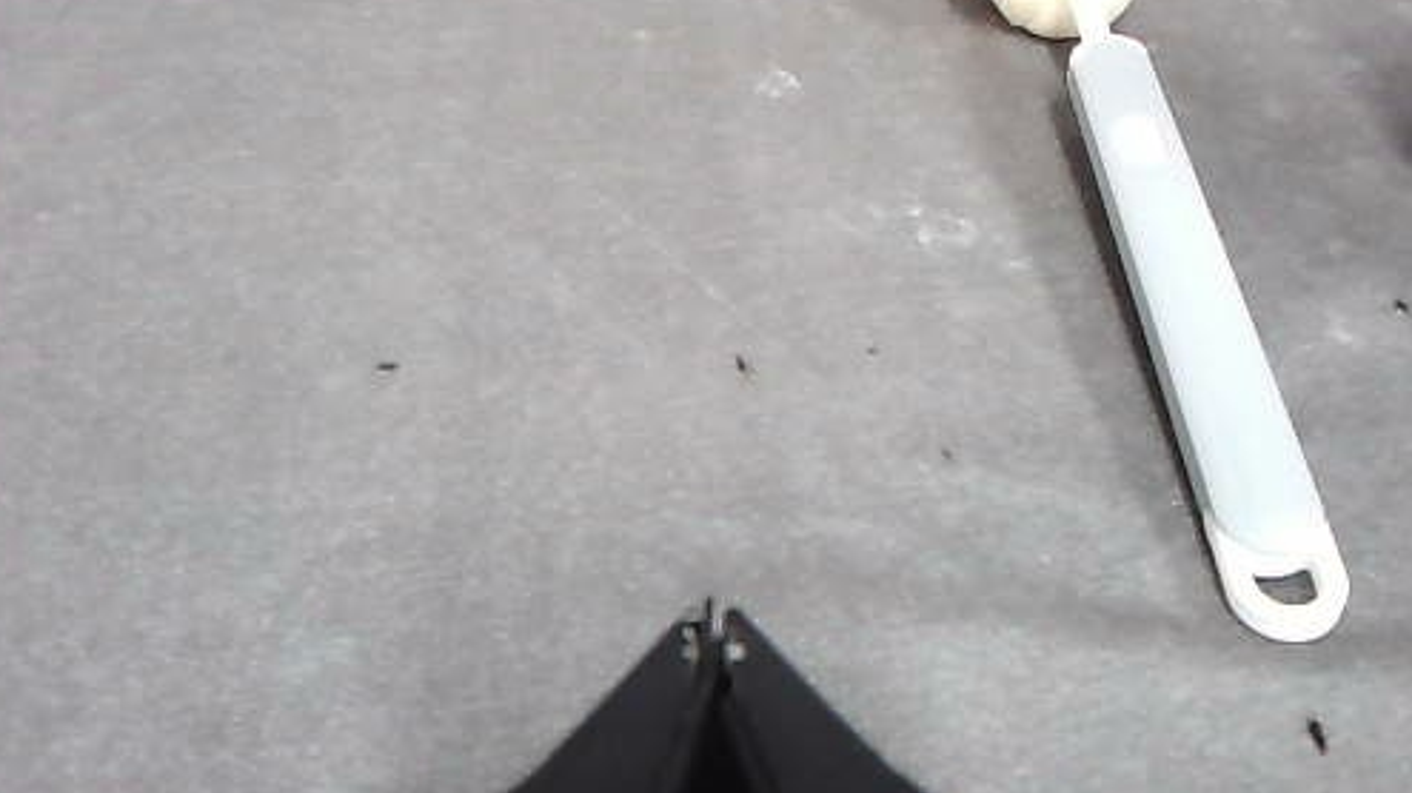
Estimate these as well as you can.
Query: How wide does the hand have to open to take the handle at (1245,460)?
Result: ~0.020 metres
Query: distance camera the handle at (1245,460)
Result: ~0.234 metres
